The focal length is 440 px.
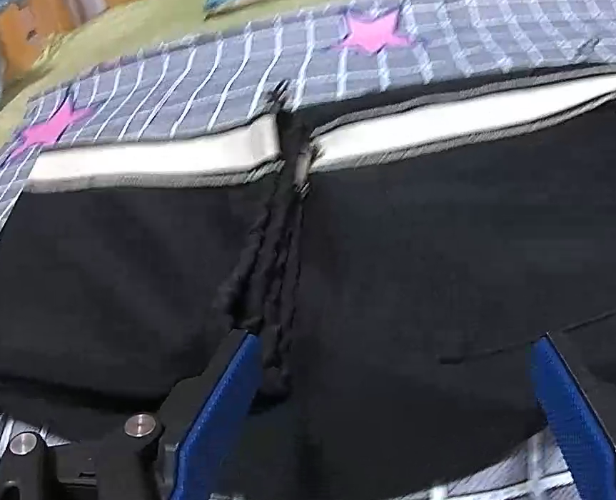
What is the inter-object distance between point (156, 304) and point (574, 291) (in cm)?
21.1

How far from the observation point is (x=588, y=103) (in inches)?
9.68

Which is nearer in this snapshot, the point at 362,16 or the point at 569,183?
the point at 569,183

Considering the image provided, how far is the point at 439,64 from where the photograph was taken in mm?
404

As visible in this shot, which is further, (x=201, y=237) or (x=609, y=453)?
(x=201, y=237)

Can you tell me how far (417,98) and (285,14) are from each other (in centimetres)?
34.1

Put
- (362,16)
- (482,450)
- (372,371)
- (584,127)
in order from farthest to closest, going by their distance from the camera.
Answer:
(362,16) → (584,127) → (372,371) → (482,450)

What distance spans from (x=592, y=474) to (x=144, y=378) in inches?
6.90

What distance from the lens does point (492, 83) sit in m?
0.291

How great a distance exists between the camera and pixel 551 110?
0.260m

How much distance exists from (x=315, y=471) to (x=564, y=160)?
224 millimetres

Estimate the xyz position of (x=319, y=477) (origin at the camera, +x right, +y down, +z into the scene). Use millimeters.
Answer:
(1, 90, 159)

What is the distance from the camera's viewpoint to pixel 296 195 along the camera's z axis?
0.276 metres

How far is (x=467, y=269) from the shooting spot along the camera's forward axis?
200mm

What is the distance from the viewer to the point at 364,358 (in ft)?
0.596

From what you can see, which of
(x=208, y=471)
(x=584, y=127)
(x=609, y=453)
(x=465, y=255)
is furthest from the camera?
(x=584, y=127)

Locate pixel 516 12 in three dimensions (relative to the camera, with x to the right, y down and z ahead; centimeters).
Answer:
(25.3, -30.3, 45.1)

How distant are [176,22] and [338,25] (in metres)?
0.478

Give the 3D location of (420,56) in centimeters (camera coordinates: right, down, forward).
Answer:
(11.5, -20.7, 42.6)

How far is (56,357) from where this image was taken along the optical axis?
0.200 meters

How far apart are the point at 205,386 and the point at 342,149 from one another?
9.42 inches

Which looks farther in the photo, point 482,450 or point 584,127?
point 584,127

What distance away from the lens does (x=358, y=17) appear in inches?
19.97
